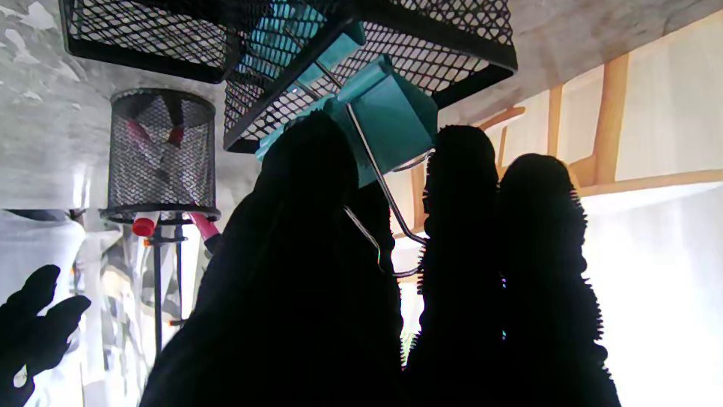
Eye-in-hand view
Operator: Tell me the distance from the camera to pixel (24, 71). Measure in centimetres.
Robot: around 28.7 cm
Operator: Find the distance between pixel (635, 394) and the camera. Measure in centimetres.
Robot: around 24.1 cm
Operator: Which is the far one, pixel (712, 219) or pixel (617, 238)?
Robot: pixel (617, 238)
Operator: Find the depth of pixel (455, 112). Measure in centimetres.
Robot: around 40.5 cm
Operator: Quick one: depth of pixel (197, 351)? Measure in centimetres.
Robot: around 6.6 cm
Operator: For this image, determine the depth of pixel (588, 67). Measure in centimetres.
Robot: around 32.0 cm
